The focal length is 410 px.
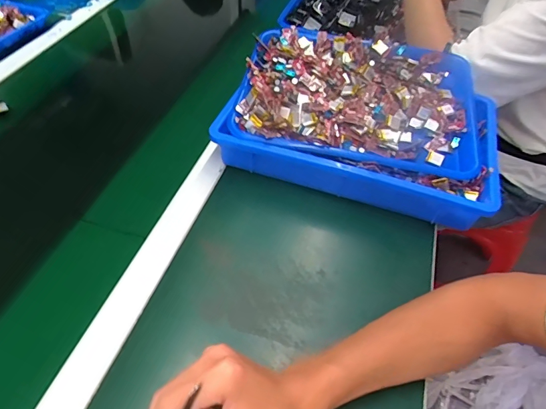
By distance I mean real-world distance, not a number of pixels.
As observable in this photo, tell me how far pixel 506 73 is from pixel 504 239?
1.675 feet

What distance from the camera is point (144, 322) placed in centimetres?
42.5

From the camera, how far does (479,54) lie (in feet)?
2.04

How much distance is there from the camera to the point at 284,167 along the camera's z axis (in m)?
0.54

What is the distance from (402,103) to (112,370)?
1.639 feet

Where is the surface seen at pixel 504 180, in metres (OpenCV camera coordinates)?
(0.468, -0.048, 0.821)

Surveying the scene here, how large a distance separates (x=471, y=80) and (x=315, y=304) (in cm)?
44.7

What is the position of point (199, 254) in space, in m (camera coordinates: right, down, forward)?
(-0.087, 0.059, 0.479)

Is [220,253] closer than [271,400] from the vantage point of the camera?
No

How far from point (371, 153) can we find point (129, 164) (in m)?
1.35

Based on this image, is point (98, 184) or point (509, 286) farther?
point (98, 184)

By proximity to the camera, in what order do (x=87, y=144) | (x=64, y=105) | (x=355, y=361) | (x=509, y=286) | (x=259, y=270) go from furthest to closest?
(x=87, y=144)
(x=64, y=105)
(x=259, y=270)
(x=509, y=286)
(x=355, y=361)

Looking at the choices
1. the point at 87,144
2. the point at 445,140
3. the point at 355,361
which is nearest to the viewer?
the point at 355,361

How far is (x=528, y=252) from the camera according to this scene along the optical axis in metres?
1.54

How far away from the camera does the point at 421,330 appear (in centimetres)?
37.9

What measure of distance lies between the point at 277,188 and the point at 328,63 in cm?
21.2

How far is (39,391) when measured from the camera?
0.55m

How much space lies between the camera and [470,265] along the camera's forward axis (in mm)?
1377

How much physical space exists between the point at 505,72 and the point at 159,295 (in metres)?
0.60

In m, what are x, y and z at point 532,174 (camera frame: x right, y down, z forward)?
(0.512, -0.060, 0.802)

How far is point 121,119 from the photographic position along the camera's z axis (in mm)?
1785

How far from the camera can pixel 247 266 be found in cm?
47.5

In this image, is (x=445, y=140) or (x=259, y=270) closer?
(x=259, y=270)
